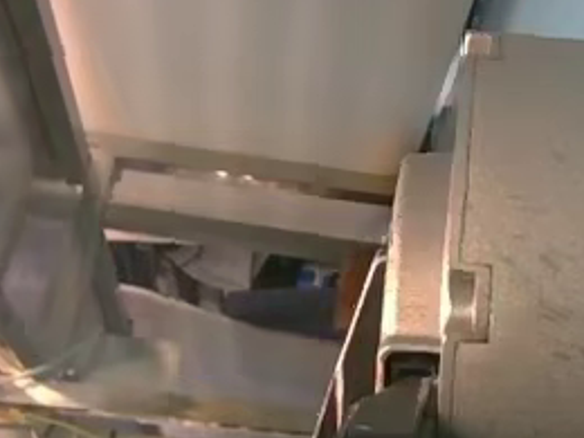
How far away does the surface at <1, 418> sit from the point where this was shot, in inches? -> 37.3 in
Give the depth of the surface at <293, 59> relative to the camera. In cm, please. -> 102.6 cm
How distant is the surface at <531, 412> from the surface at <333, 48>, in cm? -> 94.8 cm
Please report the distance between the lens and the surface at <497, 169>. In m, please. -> 0.093 m
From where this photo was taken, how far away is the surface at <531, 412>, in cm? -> 8.3 cm
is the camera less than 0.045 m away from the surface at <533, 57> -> no
